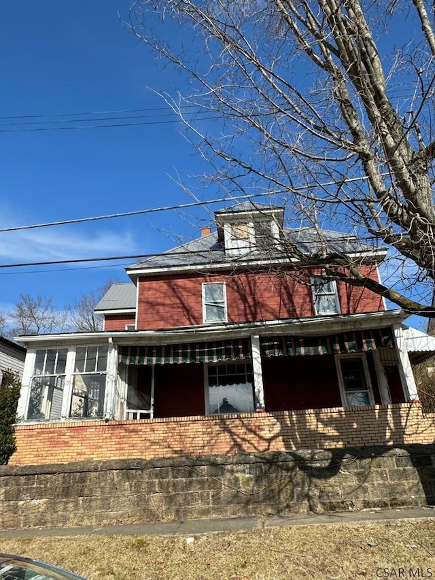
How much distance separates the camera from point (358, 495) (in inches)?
252

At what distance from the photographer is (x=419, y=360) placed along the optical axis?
44.7 feet

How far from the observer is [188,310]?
1386 cm

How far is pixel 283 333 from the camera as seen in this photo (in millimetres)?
10891

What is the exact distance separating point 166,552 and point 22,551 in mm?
2056

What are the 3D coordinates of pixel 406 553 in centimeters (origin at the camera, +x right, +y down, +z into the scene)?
(212, 295, 450)

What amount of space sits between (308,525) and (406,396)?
5.50m

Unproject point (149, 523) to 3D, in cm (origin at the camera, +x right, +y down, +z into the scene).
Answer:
(-108, 372, 639)

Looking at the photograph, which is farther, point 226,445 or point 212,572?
point 226,445

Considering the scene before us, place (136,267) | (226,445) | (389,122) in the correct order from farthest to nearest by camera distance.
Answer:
(136,267) → (226,445) → (389,122)

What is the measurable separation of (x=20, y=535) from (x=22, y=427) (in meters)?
4.07

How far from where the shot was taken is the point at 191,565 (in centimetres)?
468

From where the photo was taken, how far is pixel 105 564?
15.9ft

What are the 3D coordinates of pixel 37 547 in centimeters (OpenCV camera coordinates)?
(-249, 355, 554)

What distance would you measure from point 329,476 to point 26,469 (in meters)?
5.23

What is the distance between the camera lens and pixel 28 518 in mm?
6789

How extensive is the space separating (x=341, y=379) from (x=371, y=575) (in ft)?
27.9

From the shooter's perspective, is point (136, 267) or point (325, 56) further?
point (136, 267)

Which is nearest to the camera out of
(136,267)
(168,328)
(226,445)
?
(226,445)

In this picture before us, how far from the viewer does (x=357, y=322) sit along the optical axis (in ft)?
35.2

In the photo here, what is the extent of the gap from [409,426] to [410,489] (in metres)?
3.19

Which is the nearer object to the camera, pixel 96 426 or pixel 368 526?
pixel 368 526

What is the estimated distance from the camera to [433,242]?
19.1ft
